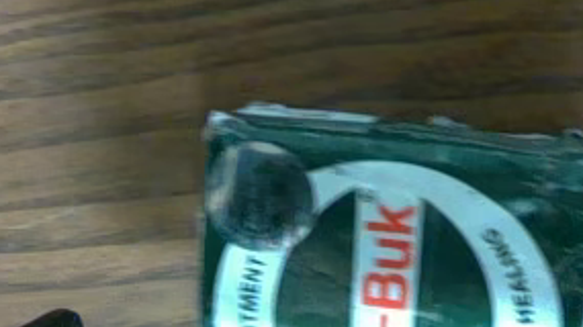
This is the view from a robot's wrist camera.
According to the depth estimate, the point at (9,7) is 13.9 cm from the camera.
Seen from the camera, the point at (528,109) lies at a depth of 11.6 cm.
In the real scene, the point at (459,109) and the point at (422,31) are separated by 1.6 cm, point to point.
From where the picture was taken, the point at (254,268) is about 10.8 cm away.
